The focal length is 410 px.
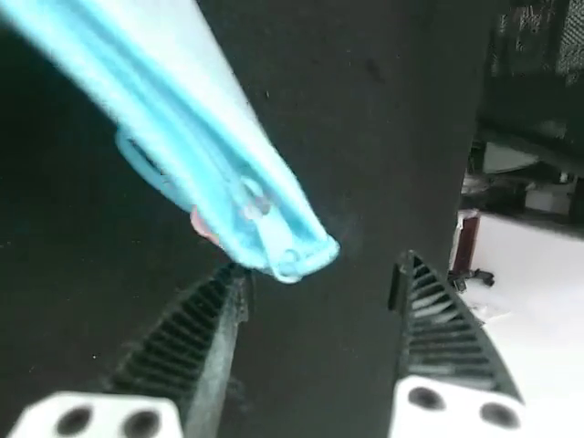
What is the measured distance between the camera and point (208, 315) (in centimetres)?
10.5

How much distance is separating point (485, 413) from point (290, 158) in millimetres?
281

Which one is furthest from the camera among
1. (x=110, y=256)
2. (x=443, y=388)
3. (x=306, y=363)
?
(x=306, y=363)

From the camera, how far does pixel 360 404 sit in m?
0.476

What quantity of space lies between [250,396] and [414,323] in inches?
12.19

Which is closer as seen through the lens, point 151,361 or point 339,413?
point 151,361

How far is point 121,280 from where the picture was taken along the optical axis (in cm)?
28.5

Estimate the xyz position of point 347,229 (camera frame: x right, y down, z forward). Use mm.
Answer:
(59, 15, 404)

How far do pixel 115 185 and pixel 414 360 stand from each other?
0.231m

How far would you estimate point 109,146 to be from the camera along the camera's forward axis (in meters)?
0.263

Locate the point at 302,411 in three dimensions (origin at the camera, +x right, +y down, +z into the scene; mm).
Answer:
(15, 199, 420)

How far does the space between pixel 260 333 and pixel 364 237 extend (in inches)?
5.61

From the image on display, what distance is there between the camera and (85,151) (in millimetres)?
256

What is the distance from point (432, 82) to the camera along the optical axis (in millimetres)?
435

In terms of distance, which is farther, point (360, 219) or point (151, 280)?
point (360, 219)

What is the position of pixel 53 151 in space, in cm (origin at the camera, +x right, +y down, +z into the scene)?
(-13.9, -3.7, 24.7)

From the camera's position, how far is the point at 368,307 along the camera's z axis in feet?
1.468

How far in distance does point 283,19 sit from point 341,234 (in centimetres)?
19.6

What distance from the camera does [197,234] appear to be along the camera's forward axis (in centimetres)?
31.1

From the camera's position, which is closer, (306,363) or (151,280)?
(151,280)

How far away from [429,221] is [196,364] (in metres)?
0.432

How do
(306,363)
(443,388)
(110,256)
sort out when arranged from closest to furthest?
(443,388), (110,256), (306,363)

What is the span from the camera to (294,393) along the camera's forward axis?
408 mm
